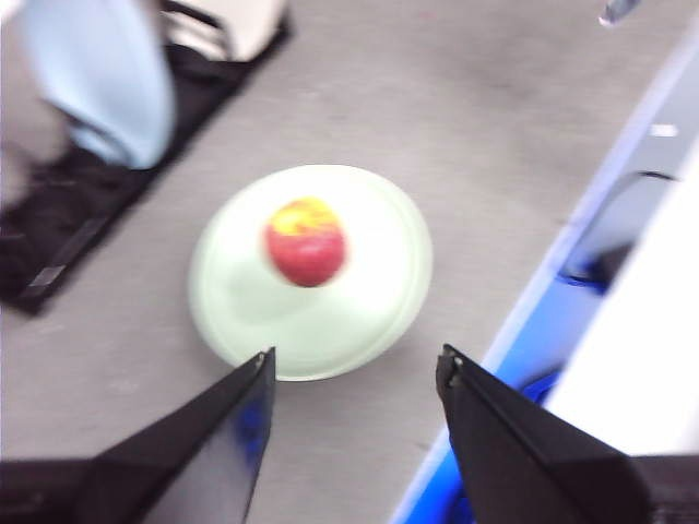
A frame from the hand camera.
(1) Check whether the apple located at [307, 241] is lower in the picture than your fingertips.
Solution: No.
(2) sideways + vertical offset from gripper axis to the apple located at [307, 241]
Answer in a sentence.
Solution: The gripper should go 1.2 inches to the left and 0.9 inches down.
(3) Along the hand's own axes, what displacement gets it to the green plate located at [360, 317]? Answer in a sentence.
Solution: The gripper should go 0.1 inches to the right, 4.7 inches down and 10.4 inches forward.
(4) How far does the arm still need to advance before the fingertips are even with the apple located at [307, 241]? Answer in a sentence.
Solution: In the gripper's forward direction, the gap from the tips to the apple located at [307, 241] measures 6.8 inches.
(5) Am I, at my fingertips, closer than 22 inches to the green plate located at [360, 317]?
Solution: Yes.
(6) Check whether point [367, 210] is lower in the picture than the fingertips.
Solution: No.
